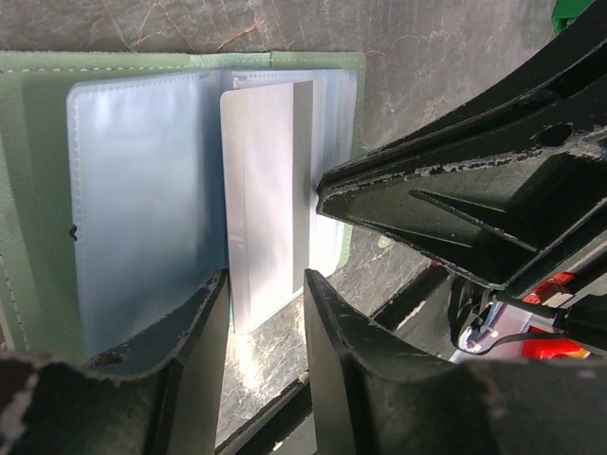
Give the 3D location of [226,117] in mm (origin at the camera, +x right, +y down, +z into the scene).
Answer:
(-25, -35, 130)

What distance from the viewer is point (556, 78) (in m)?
0.138

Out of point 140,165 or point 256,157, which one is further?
point 256,157

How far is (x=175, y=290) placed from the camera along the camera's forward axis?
138mm

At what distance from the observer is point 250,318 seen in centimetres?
16.4

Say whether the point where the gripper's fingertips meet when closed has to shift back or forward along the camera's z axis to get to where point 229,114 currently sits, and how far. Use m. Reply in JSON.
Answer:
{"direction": "back", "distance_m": 0.018}

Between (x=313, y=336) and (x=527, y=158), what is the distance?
0.088m

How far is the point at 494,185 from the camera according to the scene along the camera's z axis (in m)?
0.150

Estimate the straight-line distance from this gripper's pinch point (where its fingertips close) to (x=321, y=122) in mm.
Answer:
68

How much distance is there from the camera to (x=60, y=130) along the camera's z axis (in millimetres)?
100

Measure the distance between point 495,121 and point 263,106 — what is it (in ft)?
0.262

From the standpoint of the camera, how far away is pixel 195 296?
0.112 m

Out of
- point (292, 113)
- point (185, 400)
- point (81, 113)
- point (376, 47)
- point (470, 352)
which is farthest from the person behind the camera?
point (470, 352)

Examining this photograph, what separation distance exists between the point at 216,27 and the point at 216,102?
2.3cm

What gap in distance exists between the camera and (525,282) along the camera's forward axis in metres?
0.160

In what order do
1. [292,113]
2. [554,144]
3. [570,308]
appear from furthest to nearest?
[570,308] > [292,113] > [554,144]

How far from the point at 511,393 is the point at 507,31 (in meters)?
0.347

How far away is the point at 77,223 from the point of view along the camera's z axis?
4.20 inches

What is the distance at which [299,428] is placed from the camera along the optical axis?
238 millimetres

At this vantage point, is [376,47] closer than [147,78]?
No

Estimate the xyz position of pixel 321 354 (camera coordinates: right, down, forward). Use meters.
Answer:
(0.003, 0.026, 0.083)

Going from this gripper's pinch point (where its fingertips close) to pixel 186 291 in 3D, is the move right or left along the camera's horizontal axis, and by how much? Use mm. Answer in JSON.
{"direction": "left", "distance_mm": 27}

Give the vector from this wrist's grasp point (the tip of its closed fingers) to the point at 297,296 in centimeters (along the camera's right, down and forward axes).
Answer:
(1.1, 1.2, 3.5)

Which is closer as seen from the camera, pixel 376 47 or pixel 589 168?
pixel 589 168

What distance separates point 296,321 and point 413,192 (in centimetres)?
9.1

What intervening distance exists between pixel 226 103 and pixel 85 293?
71mm

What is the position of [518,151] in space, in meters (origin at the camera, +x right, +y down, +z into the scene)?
(0.065, -0.023, 0.131)
